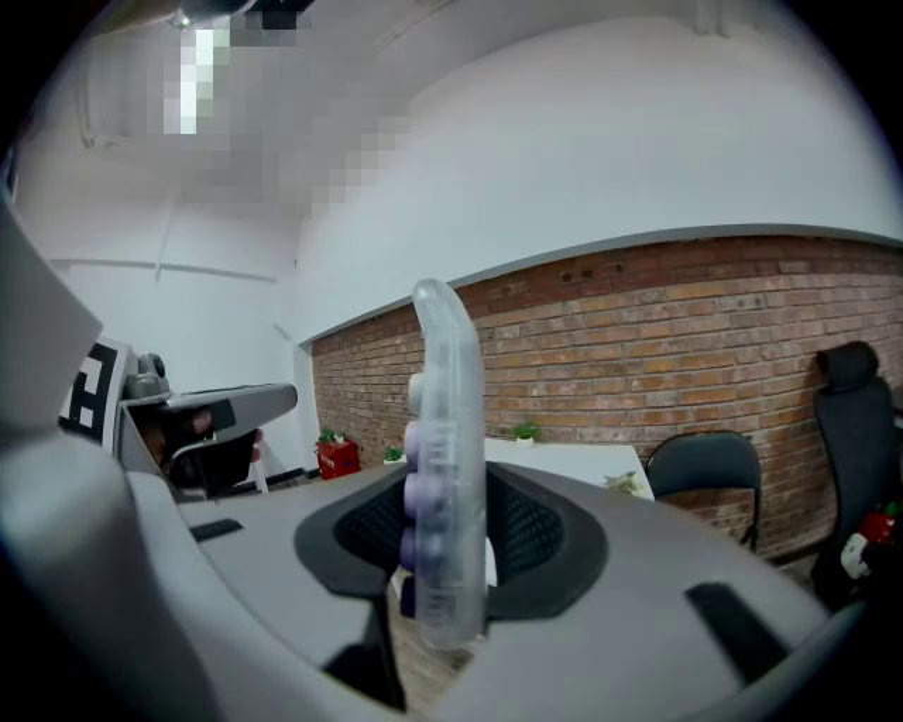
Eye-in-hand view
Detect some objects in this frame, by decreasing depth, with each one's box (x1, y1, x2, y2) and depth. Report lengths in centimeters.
red box: [316, 441, 361, 481]; 136.8 cm
small green potted plant: [514, 422, 539, 448]; 73.5 cm
small green potted plant: [384, 446, 405, 464]; 63.5 cm

